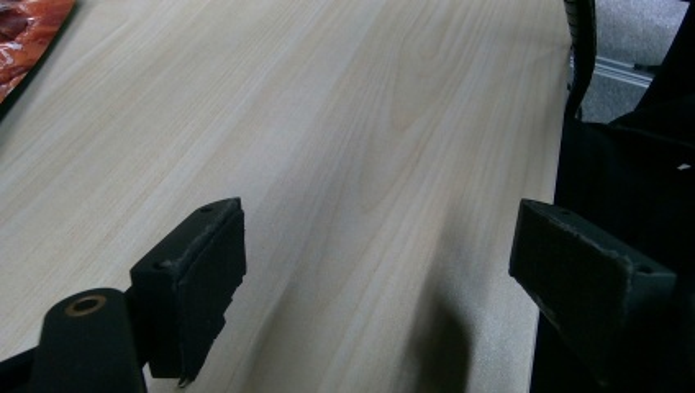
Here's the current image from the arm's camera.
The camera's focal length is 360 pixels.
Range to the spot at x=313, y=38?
It's about 18.9 centimetres away.
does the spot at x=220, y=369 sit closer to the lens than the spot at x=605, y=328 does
No.
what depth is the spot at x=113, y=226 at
Approximately 13.2 centimetres.
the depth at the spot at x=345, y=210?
Estimated at 13.9 centimetres.
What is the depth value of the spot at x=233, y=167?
Approximately 14.7 centimetres.
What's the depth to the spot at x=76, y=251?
12.7 centimetres, roughly.
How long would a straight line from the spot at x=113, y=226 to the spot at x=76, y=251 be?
Around 1.4 centimetres, point to point.
